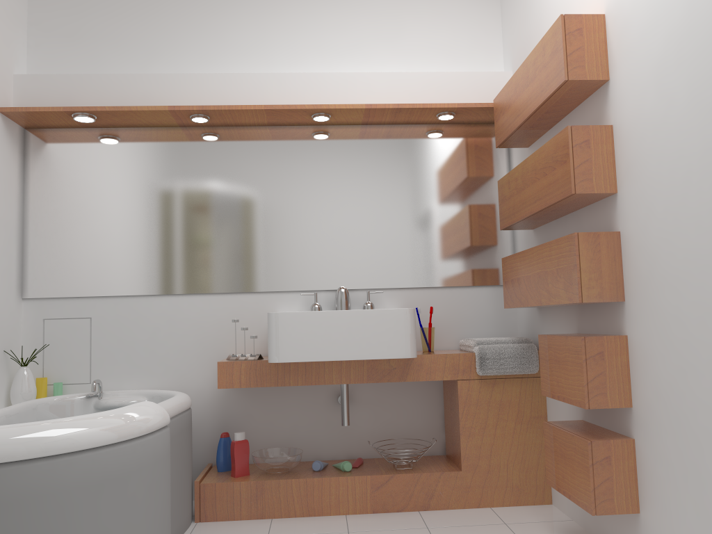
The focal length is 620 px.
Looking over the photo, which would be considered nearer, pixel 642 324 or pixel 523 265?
pixel 642 324

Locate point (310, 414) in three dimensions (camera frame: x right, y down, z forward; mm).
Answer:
(-235, 758, 3177)

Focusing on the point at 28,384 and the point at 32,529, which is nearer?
the point at 32,529

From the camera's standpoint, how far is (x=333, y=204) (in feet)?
10.7

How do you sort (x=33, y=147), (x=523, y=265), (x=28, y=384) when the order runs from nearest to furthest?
(x=523, y=265) < (x=28, y=384) < (x=33, y=147)

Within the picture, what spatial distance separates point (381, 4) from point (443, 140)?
0.84 m

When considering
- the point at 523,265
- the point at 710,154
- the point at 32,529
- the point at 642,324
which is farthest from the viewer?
the point at 523,265

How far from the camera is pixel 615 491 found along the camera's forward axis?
6.80ft

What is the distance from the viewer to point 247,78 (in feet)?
10.4

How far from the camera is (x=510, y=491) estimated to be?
112 inches

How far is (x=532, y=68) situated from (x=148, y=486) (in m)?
2.08

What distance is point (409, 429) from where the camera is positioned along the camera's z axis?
3.20m

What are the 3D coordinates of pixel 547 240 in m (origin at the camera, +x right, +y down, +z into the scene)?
(0.88, -0.12, 2.83)

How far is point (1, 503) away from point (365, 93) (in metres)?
2.47

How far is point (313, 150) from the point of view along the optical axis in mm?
3295

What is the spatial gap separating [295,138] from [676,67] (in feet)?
6.43

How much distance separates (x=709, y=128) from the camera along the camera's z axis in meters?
1.65

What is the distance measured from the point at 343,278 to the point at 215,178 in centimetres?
85

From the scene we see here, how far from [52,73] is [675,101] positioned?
2973 millimetres

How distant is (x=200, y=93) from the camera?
3154 mm

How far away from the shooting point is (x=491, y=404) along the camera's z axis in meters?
2.88

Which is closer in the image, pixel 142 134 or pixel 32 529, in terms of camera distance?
pixel 32 529

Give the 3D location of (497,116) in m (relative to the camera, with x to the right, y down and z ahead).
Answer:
(0.69, -0.73, 3.01)
